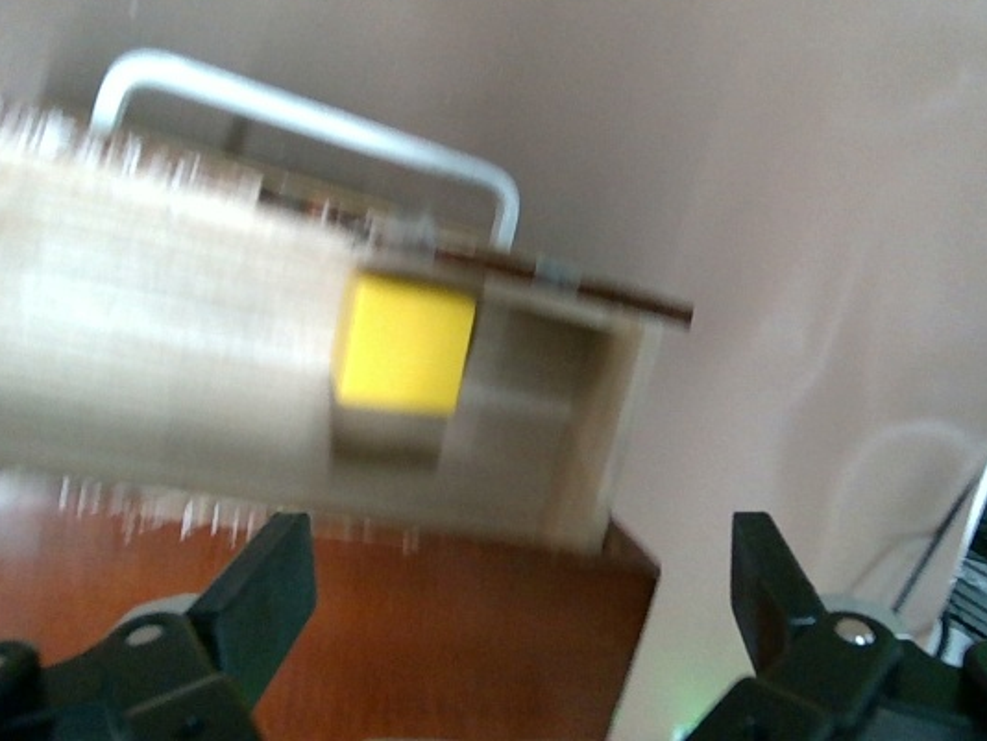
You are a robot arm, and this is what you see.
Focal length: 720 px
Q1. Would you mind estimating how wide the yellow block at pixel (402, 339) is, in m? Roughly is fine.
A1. around 0.05 m

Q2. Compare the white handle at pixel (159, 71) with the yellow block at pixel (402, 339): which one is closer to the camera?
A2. the yellow block

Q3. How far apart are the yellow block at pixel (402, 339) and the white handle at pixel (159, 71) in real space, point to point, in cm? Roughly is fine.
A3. around 23 cm

